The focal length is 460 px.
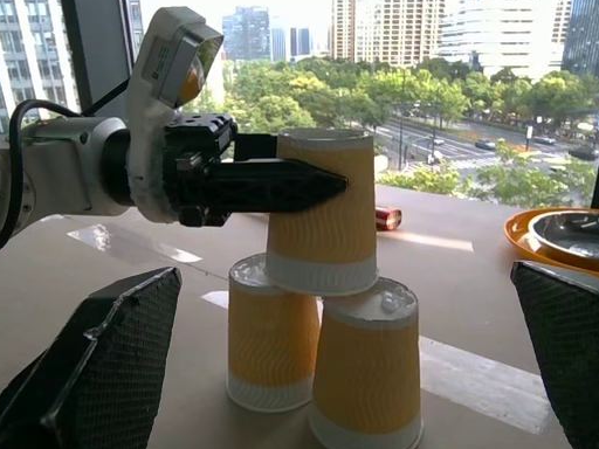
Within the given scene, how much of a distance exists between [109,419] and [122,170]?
8.77 inches

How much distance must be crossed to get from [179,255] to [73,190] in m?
0.258

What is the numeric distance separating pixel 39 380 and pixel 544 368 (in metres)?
0.086

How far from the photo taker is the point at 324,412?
27.0 centimetres

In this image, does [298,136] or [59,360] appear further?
[298,136]

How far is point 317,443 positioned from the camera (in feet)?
0.895

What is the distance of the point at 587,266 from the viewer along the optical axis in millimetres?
458

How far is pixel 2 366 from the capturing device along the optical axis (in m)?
0.337

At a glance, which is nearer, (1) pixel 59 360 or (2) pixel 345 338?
(1) pixel 59 360

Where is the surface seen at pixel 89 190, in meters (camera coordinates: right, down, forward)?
(-0.123, -0.020, 0.275)

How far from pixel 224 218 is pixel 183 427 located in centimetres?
13.3

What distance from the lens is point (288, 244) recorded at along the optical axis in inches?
10.18

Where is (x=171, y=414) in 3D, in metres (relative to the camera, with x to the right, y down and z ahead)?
(-0.082, 0.122, 0.297)

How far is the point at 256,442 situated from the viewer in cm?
27.5

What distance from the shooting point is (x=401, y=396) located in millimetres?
254

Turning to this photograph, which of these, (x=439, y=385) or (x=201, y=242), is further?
(x=201, y=242)

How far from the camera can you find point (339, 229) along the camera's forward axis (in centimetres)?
25.0
